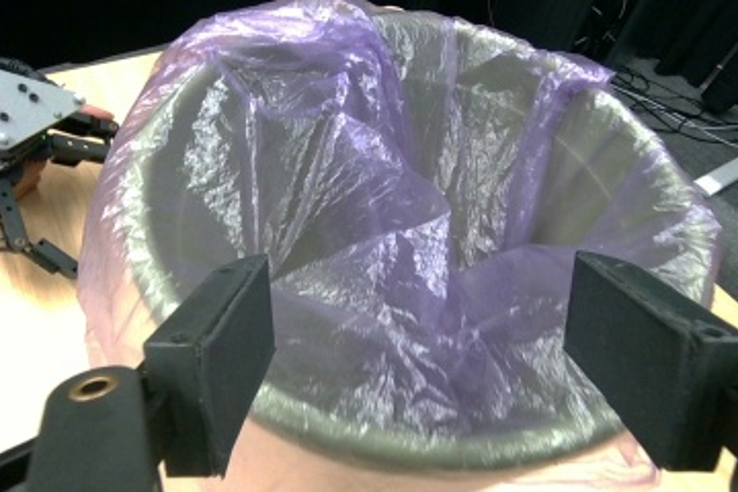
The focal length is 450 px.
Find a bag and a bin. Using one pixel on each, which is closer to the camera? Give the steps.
Bag: pixel (408, 236), depth ≈ 18.3 cm
Bin: pixel (398, 435), depth ≈ 11.7 cm
Compare the depths: 11.7 < 18.3
Closer: bin
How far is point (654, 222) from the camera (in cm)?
17.6
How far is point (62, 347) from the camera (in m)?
0.31
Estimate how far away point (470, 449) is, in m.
0.12
